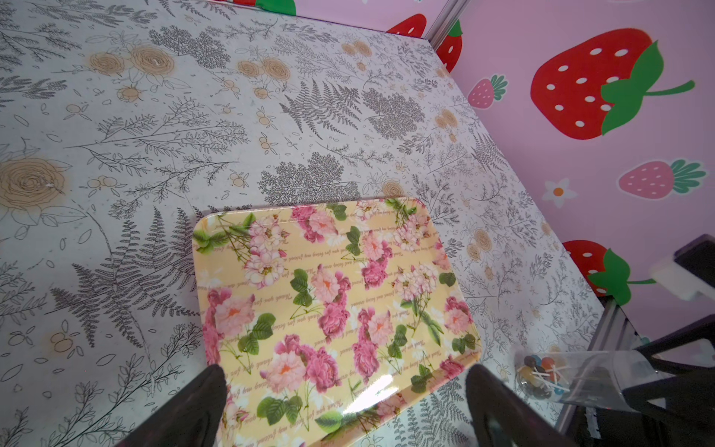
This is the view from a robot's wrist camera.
(1) quick q: the point at x=335, y=377 farther from cam than the tray located at x=348, y=266? Return a boolean.
Solution: False
(2) I'm wondering how far the tray located at x=348, y=266 is from the point at x=539, y=257. Measure in centimetres. Leave out the unit.
Solution: 41.2
(3) Estimate how far from the lens the point at x=236, y=164 is. Measure in centimetres. Leave out the unit.
Solution: 27.3
(4) Given the point at x=539, y=257 and the point at x=204, y=297, return the one farther from the camera.
Solution: point at x=539, y=257
